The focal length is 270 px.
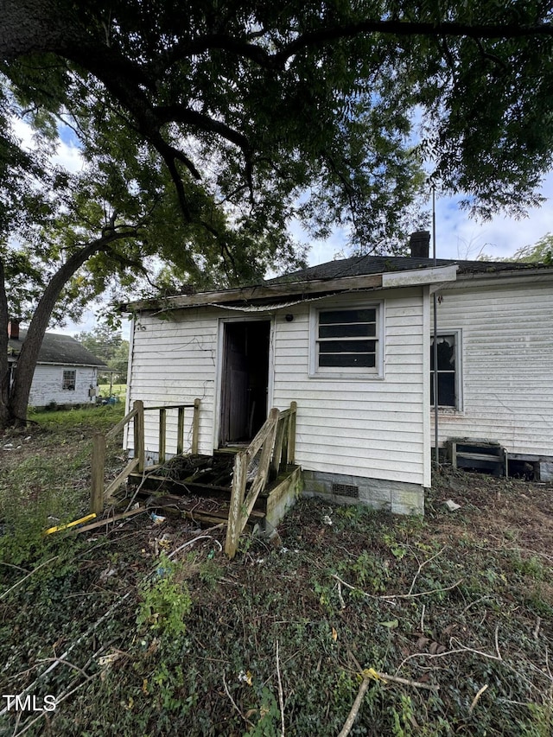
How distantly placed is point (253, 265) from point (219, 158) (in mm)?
2763

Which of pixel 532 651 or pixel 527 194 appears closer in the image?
pixel 532 651

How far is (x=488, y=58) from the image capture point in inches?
123

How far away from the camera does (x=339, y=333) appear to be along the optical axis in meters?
4.18

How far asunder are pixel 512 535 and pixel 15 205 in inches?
548

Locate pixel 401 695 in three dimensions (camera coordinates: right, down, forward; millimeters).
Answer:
(720, 1884, 1583)

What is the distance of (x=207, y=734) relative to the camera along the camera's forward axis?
4.58ft

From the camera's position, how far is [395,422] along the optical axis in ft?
12.4

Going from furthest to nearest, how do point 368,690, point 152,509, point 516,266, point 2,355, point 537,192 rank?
point 2,355 > point 516,266 > point 537,192 > point 152,509 > point 368,690

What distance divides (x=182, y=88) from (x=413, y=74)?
3.26 meters

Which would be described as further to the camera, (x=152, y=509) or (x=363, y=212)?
(x=363, y=212)

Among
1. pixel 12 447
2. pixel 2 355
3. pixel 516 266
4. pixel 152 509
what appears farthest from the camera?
pixel 2 355

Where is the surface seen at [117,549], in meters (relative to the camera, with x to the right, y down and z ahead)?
(-1.58, 1.80, 2.73)

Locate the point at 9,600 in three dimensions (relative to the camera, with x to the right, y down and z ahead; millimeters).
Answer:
(-2068, 1796, 2129)

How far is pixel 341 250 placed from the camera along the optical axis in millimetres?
7062

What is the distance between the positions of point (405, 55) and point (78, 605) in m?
6.91

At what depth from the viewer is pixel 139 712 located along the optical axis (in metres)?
1.49

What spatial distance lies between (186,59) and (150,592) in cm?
636

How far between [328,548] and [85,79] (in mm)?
8910

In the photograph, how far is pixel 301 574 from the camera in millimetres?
2553

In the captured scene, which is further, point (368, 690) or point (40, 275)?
point (40, 275)

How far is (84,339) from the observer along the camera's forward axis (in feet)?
161

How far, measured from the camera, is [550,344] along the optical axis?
16.1ft
